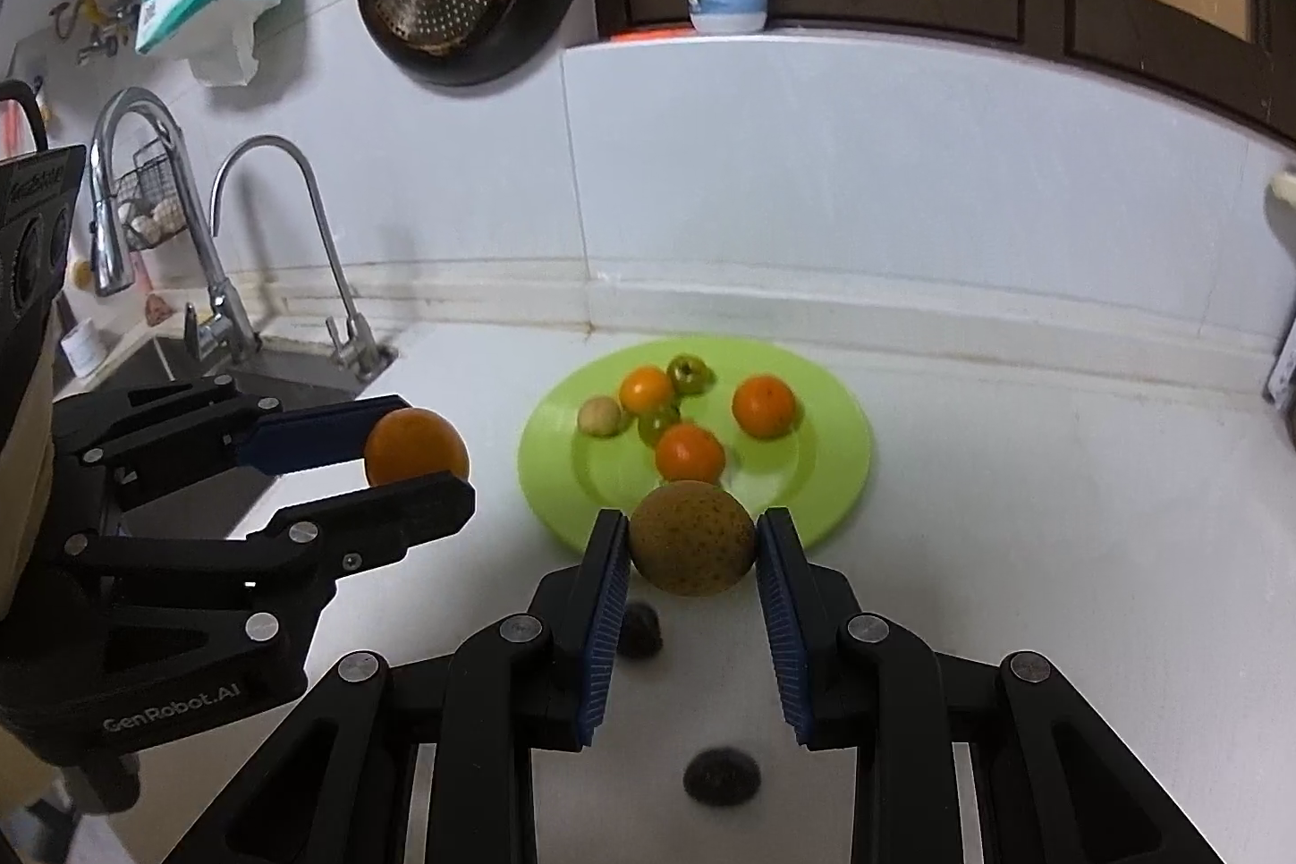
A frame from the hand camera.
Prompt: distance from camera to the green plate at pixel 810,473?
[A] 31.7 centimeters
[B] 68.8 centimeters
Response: [A] 31.7 centimeters

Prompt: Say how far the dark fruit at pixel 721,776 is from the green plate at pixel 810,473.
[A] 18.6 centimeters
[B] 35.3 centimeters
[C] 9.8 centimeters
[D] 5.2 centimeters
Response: [A] 18.6 centimeters

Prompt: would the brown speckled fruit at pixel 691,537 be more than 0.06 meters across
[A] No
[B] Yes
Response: [A] No

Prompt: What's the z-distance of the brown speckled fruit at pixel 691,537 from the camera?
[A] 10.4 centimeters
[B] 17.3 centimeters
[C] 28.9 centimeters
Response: [A] 10.4 centimeters

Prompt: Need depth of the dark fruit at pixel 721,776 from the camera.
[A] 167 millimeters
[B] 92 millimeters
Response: [A] 167 millimeters

